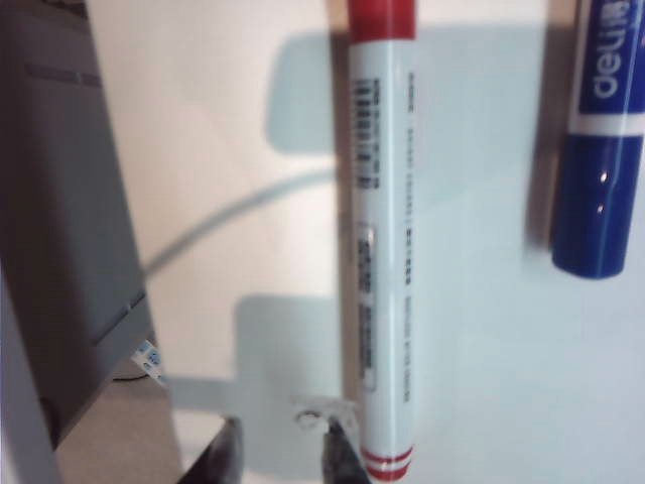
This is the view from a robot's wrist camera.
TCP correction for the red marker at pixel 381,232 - 0.8 in to the right and 1.1 in up
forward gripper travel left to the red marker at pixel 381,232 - 1.2 in
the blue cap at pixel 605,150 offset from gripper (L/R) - 2.7 in to the right
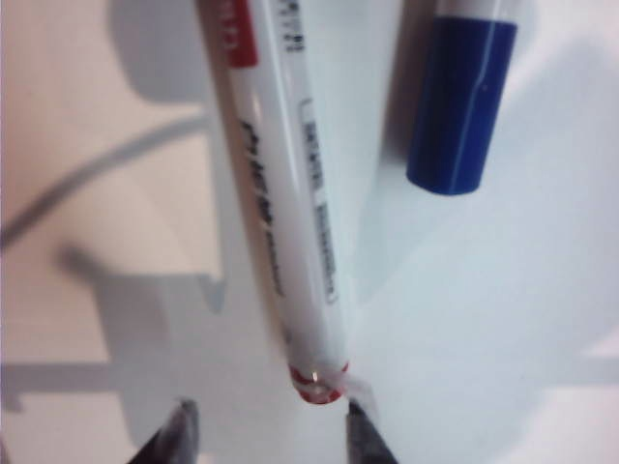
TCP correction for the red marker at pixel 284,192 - 0.1 in to the right and 1.6 in up
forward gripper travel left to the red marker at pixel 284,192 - 0.8 in
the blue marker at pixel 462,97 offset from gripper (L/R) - 1.4 in to the right
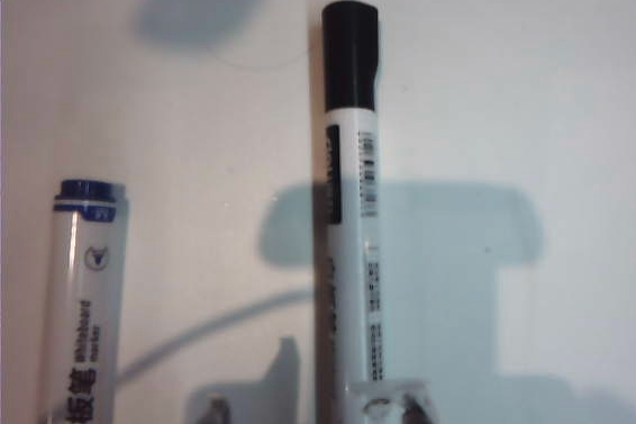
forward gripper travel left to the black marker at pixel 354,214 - 2.6 in
